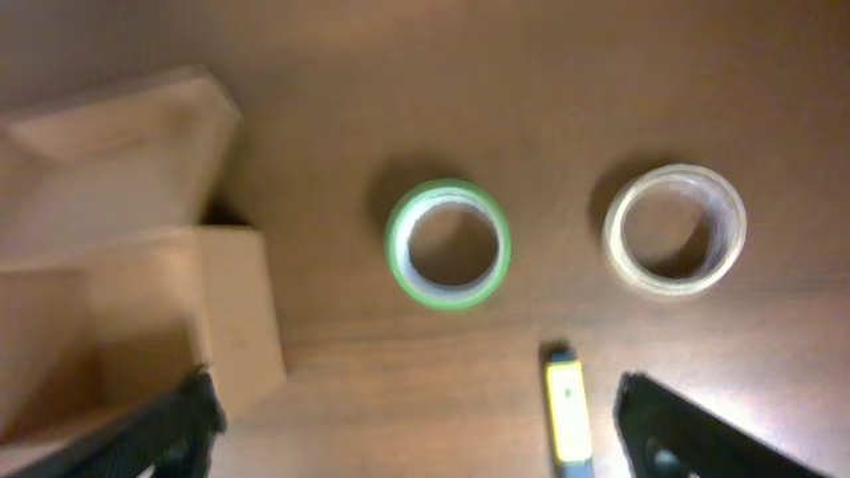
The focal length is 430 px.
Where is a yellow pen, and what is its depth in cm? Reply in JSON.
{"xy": [565, 380], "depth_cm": 33.9}
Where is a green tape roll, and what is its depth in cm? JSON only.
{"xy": [441, 193], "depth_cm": 33.2}
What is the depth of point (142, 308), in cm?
40.1
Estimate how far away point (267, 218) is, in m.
0.38
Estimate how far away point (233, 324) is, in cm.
31.5
